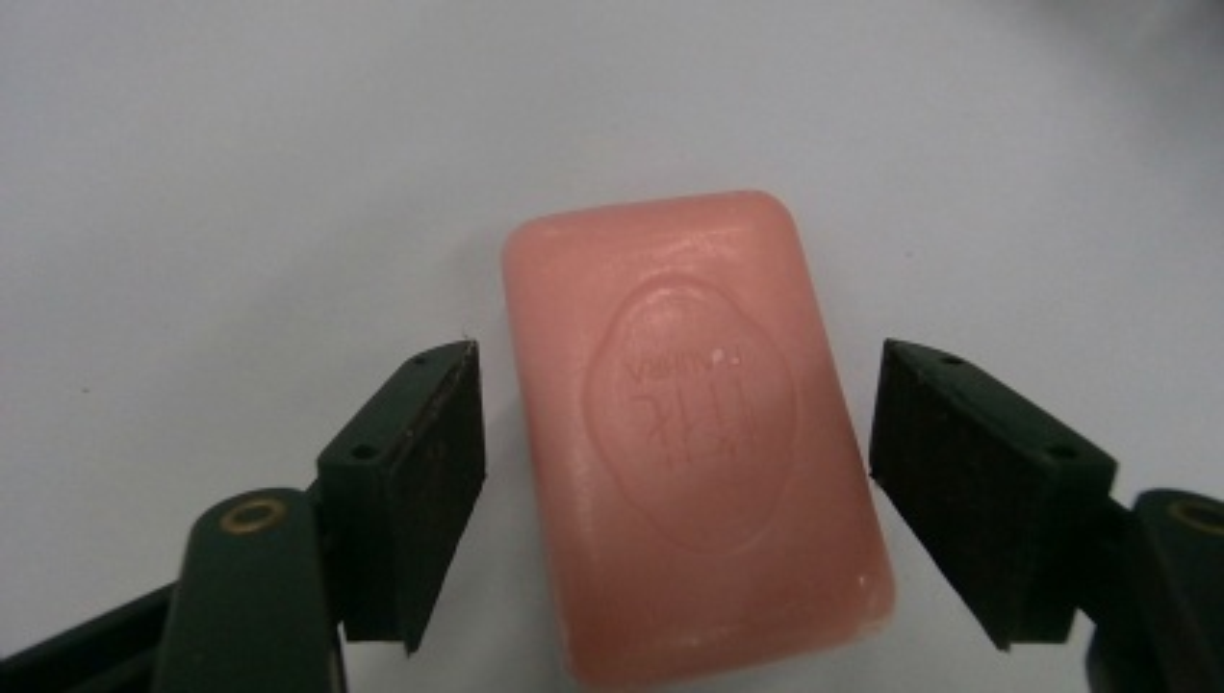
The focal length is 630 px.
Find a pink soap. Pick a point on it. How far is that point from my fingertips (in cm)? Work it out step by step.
Where the fingertips would meet: at (665, 388), depth ≈ 11.4 cm
Pink soap: at (720, 561), depth ≈ 9.5 cm
Ahead = object depth − fingertip depth = 9.5 − 11.4 = -1.9 cm
Right of the fingertips ≈ 0.7 cm
Down from the fingertips ≈ 2.5 cm
Distance = √(ahead² + right² + down²) = √((-1.9)² + 0.7² + 2.5²) = 3.2 cm
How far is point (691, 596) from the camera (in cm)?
9.4
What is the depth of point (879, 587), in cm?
9.6
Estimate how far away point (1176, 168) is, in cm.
14.8
